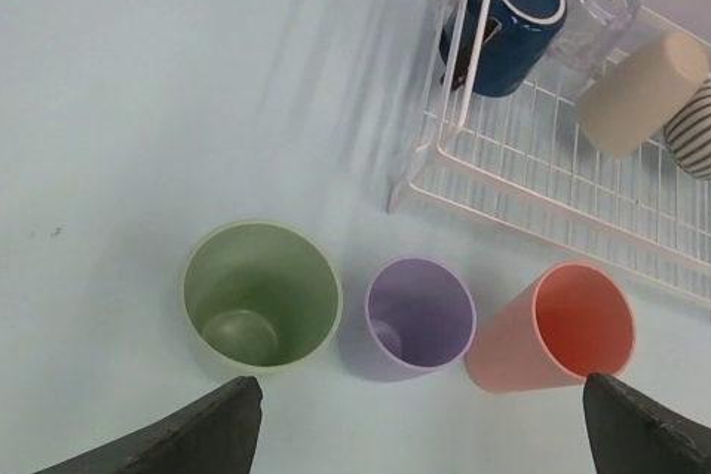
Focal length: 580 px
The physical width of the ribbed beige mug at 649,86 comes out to 2.7 inches.
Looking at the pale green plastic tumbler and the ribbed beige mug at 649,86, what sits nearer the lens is the pale green plastic tumbler.
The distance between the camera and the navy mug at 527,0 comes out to 18.4 inches.
